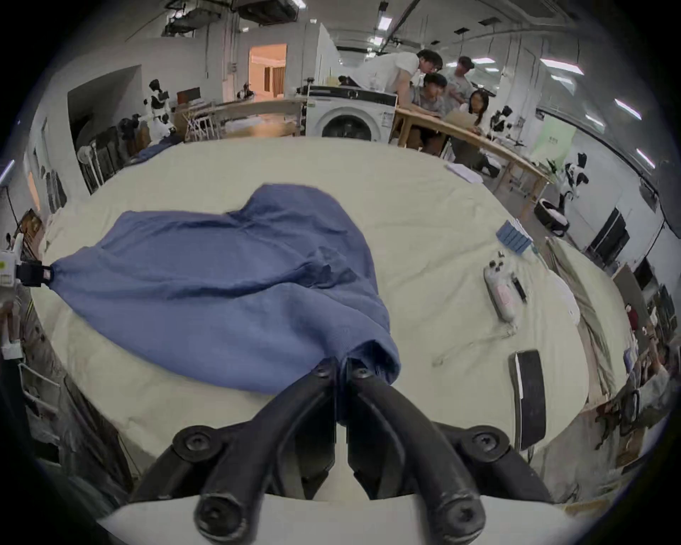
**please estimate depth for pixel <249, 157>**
57.7 centimetres.

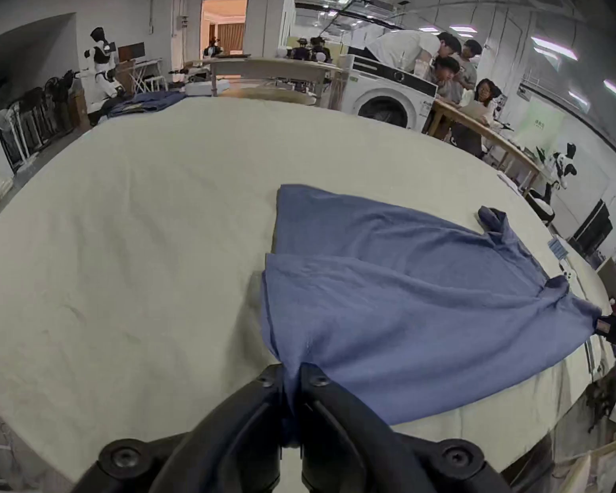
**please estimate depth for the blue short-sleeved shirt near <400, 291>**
23.7 centimetres.

